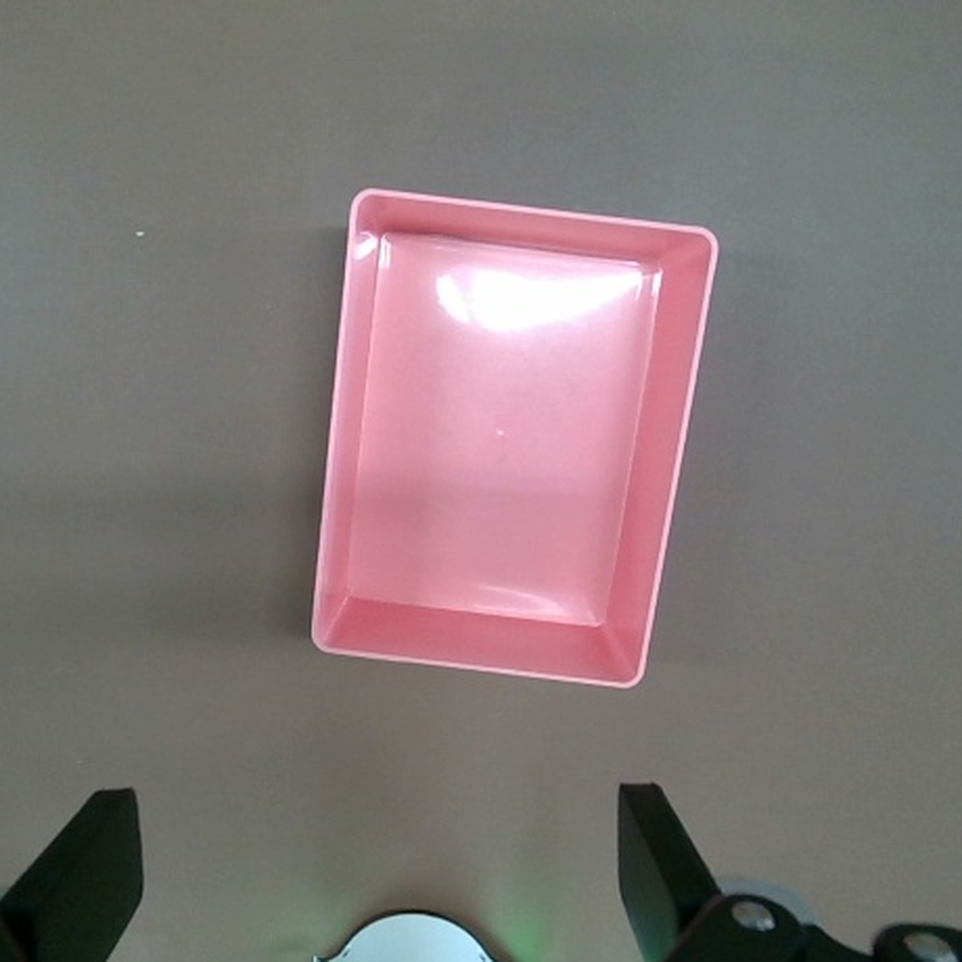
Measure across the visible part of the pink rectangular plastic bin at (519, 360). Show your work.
Actual size ≈ 32.3 cm
Edge pixels: (482, 668), (536, 209)
Apparent size = √((536 - 482)² + (668 - 209)²) = 462 px
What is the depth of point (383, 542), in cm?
67.1
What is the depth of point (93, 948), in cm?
12.5
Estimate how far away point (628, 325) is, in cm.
63.0
